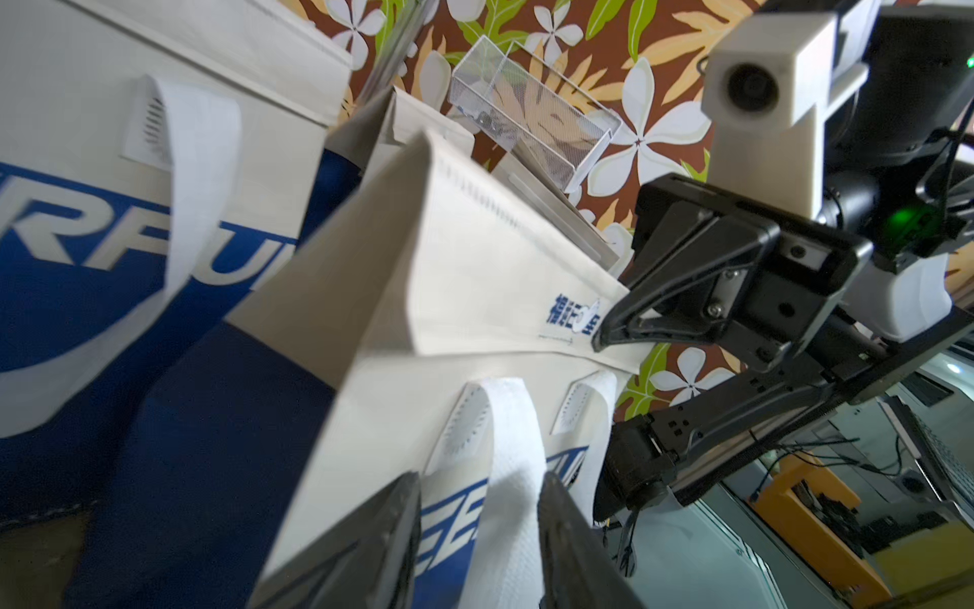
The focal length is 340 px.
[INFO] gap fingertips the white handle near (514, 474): 0.010 meters.
